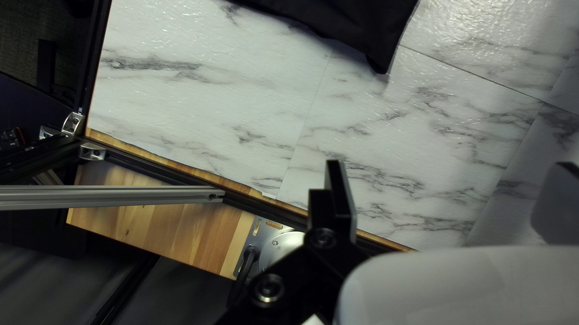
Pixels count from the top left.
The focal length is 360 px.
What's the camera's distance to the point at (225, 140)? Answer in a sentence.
The distance from the camera to the point at (225, 140) is 55 centimetres.
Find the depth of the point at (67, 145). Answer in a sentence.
In this image, the depth of the point at (67, 145) is roughly 51 centimetres.
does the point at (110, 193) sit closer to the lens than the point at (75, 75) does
yes
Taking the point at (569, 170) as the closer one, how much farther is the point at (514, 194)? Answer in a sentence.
How much farther the point at (514, 194) is than the point at (569, 170) from the camera: 42 centimetres.
